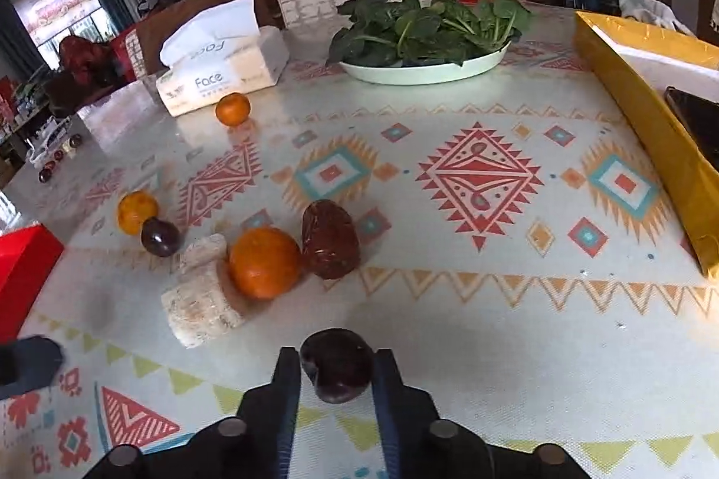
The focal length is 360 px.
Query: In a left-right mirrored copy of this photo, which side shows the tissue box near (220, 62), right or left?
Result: Right
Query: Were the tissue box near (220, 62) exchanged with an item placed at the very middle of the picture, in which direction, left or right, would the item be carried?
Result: Left
